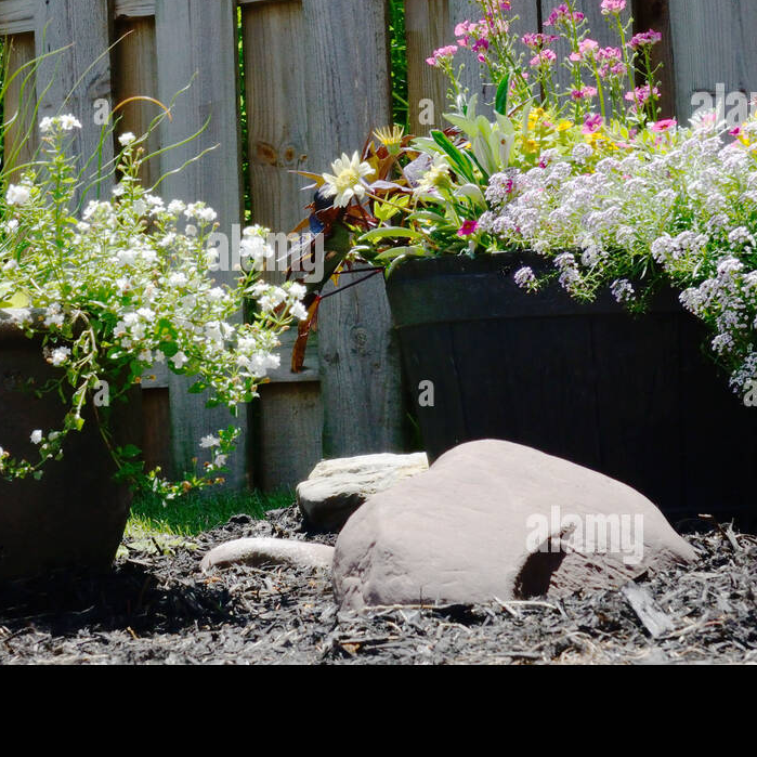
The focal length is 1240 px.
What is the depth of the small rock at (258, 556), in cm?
270.9
